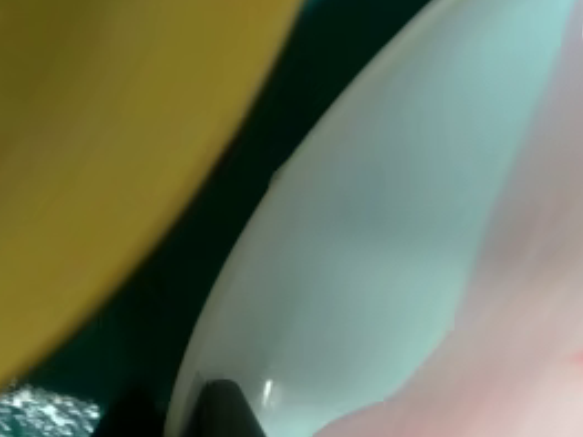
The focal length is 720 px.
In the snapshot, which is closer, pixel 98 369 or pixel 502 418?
pixel 98 369

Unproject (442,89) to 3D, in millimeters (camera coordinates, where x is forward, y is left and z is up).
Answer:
(93, -18, 16)

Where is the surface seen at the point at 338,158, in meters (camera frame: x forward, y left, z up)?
(0.093, -0.005, 0.008)

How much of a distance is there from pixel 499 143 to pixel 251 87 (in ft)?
0.112

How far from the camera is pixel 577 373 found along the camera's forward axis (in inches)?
4.55

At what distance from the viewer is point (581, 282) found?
10.9 cm

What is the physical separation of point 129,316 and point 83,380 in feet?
0.040

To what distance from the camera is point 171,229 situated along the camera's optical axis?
0.292 ft

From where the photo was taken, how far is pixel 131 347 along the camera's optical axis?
0.306 feet

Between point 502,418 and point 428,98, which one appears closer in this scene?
point 428,98

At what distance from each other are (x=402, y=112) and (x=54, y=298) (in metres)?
0.048

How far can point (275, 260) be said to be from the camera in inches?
3.79

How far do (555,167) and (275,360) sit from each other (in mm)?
45

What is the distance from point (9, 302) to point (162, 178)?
23 mm

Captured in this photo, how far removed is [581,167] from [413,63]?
0.095ft

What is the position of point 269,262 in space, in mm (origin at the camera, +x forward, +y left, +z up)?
(96, 3, -6)

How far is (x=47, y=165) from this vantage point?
0.251 ft

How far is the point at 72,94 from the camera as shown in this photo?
2.91 inches

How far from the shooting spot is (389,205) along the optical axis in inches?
3.85

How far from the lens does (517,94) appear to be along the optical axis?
9.6 cm
